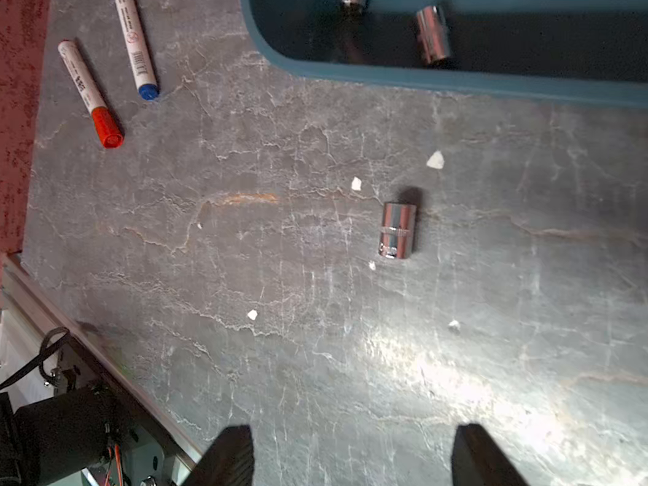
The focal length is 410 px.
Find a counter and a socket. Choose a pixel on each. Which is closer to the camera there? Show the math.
Counter: at (593, 364), depth ≈ 16.9 cm
Socket: at (396, 229), depth ≈ 20.3 cm
Compare the depths: 16.9 < 20.3
Answer: counter
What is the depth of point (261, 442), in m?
0.28
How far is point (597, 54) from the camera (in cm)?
16.5
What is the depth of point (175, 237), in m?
0.33
